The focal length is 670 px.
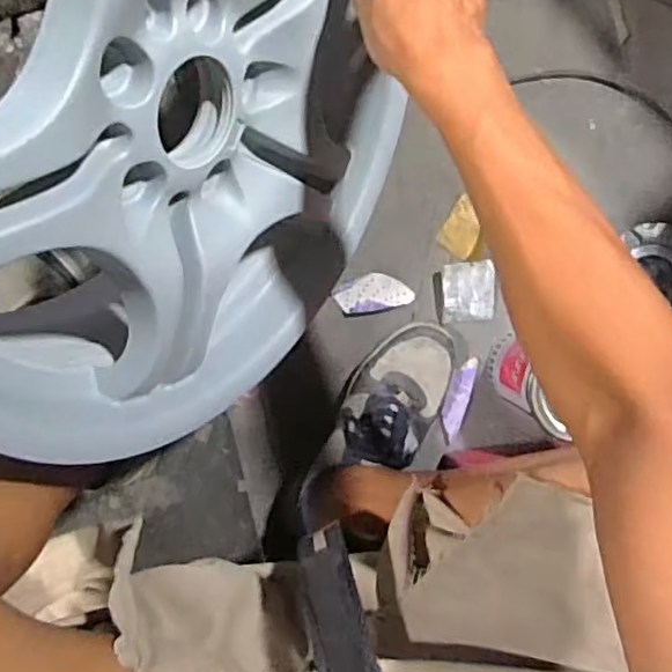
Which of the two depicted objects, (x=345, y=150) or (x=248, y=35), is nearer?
(x=248, y=35)

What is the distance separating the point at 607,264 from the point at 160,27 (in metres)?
0.280

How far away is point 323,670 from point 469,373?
0.404 meters

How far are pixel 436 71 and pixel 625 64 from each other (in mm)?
455

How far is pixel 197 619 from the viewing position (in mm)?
478

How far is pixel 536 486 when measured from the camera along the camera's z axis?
1.617 feet

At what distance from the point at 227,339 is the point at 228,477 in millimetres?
231

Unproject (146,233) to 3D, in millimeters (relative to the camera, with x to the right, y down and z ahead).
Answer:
(-120, -65, 429)

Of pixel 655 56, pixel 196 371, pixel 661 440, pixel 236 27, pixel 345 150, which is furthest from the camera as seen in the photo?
pixel 655 56

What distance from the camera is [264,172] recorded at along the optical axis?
50.3cm

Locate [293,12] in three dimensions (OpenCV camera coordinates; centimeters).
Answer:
(-2.9, -21.7, 45.2)

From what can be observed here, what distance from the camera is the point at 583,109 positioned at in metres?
0.742

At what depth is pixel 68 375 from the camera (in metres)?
0.450

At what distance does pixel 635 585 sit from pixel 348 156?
437mm

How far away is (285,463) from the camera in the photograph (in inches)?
29.62

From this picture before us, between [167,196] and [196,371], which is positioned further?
[196,371]

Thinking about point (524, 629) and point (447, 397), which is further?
point (447, 397)

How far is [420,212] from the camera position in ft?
2.392

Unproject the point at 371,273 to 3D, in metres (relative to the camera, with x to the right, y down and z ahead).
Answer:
(0.039, -0.068, 0.735)

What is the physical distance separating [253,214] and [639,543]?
1.125ft

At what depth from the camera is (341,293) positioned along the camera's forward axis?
735 millimetres

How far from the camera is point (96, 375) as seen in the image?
1.573 ft

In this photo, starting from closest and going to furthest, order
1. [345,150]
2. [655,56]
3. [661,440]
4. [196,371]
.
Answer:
[661,440] < [196,371] < [345,150] < [655,56]
